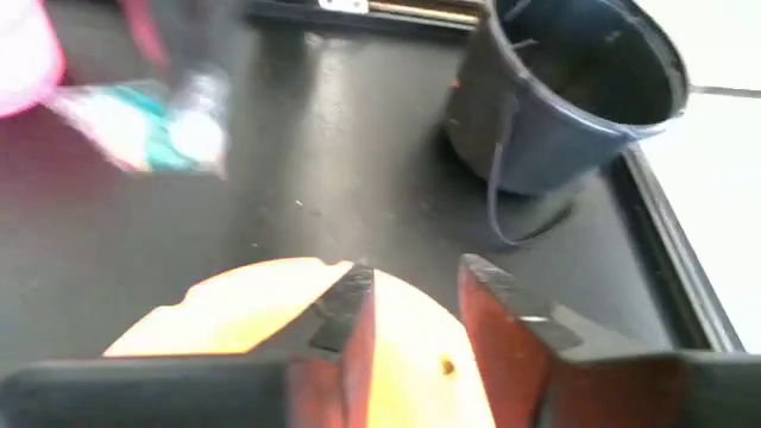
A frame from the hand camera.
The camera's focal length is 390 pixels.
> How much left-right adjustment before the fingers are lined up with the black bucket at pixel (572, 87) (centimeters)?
Lining my fingers up with the black bucket at pixel (572, 87) takes a sideways move of 18.5 cm right.
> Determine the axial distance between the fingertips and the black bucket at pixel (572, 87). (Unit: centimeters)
The fingertips would draw even with the black bucket at pixel (572, 87) after a forward move of 31.0 cm.
